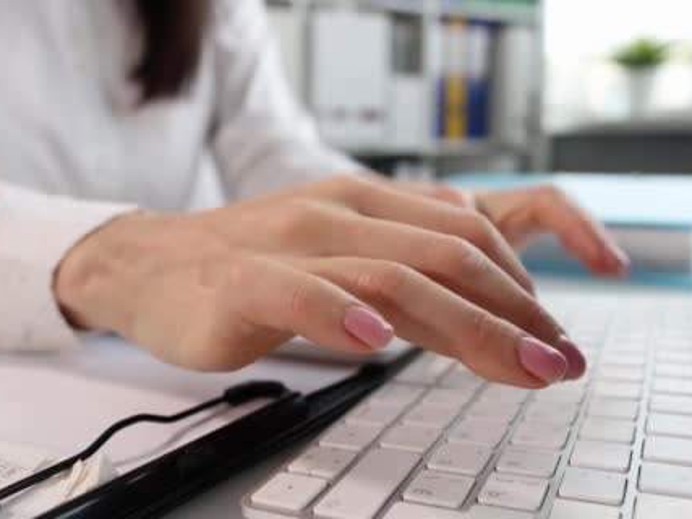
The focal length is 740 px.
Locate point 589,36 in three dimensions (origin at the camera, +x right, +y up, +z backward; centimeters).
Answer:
(70, 64, -212)

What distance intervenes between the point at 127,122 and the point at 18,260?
436mm

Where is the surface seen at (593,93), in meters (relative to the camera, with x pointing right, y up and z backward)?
(0.73, 0.49, -2.16)

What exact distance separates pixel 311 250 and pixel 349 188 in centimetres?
5

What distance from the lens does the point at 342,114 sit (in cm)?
168

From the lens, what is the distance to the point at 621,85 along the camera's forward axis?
201 centimetres

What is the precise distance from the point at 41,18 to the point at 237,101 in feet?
0.85

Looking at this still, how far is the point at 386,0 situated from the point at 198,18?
103cm

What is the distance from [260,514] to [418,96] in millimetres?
1671

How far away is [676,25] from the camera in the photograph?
1.99 m

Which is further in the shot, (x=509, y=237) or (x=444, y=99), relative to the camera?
(x=444, y=99)

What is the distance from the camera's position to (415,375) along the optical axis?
1.22 ft

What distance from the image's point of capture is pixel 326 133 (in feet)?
5.48

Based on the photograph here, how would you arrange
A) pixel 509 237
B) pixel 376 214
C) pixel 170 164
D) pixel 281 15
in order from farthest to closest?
pixel 281 15 → pixel 170 164 → pixel 509 237 → pixel 376 214

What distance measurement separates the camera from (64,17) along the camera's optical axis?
2.53 ft

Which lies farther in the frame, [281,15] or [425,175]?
[425,175]

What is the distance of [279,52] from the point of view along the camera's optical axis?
1.56 metres

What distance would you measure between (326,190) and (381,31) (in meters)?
1.43

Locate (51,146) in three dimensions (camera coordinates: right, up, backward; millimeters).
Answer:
(-313, 120, -780)

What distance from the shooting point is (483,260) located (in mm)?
321

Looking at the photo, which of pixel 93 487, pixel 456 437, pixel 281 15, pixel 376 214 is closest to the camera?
pixel 93 487

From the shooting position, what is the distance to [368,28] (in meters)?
1.68
